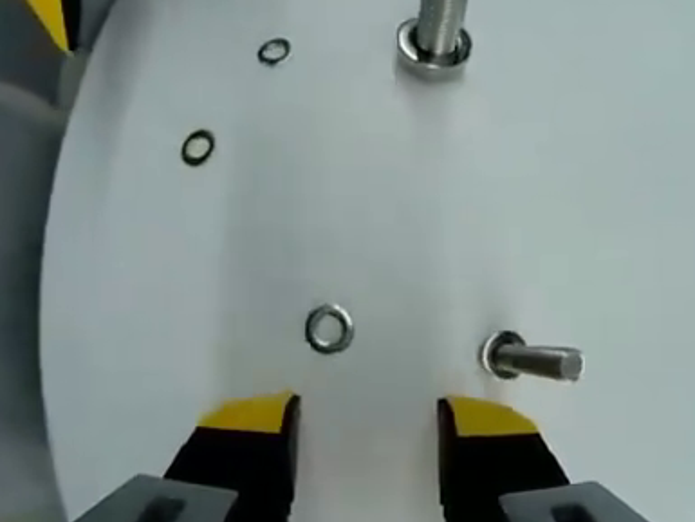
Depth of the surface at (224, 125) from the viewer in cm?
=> 17.3 centimeters
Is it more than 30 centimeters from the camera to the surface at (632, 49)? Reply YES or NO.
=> NO
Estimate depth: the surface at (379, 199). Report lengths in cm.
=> 16.1 centimeters
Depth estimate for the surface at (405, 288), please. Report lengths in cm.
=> 15.4 centimeters
